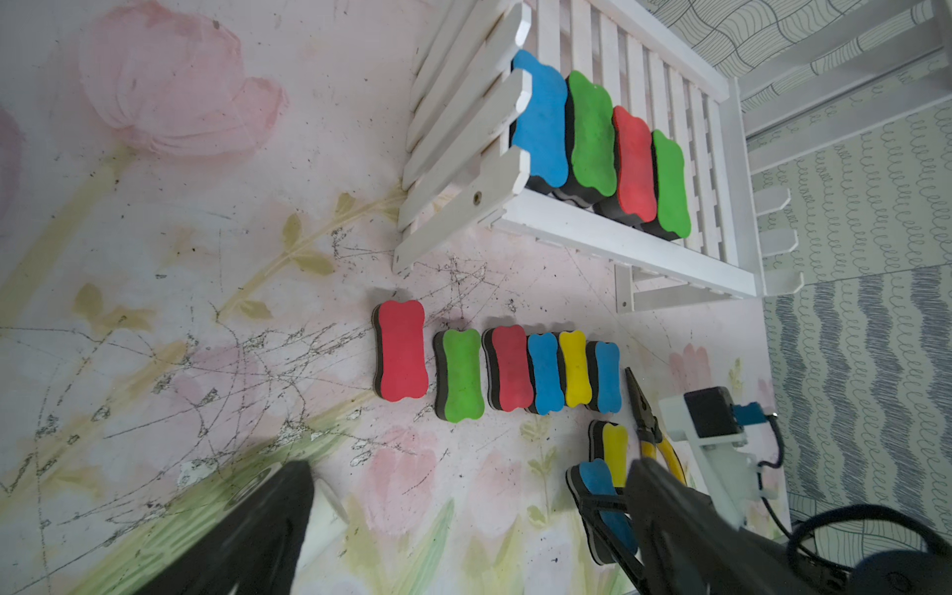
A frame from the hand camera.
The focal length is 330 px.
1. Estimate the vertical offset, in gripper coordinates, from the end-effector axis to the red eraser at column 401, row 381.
Down 0.083 meters
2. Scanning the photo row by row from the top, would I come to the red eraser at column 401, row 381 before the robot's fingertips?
Yes
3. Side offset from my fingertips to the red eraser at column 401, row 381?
Left 0.051 meters
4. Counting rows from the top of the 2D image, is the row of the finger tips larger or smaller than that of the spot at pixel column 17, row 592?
Smaller
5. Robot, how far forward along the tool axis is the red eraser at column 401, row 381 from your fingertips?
About 0.134 meters
